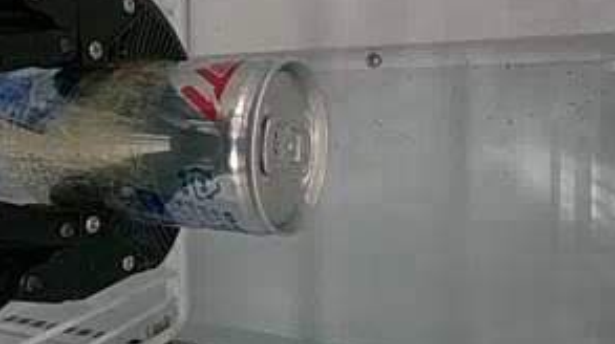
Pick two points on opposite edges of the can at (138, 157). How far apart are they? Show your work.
Physical size ≈ 4.6 cm
Endpoints: (138, 63), (138, 221)
Size in the image = 221 - 63 = 158 px
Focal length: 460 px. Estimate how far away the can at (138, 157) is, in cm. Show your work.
Distance = focal length × physical size / size in the image = 460 × 4.6 / 158 = 13.4 cm
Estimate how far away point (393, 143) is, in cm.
27.6
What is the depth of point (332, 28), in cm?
27.4
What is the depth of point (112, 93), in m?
0.128
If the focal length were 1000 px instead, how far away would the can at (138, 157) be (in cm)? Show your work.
Distance = focal length × physical size / size in the image = 1000 × 4.6 / 158 = 29.1 cm
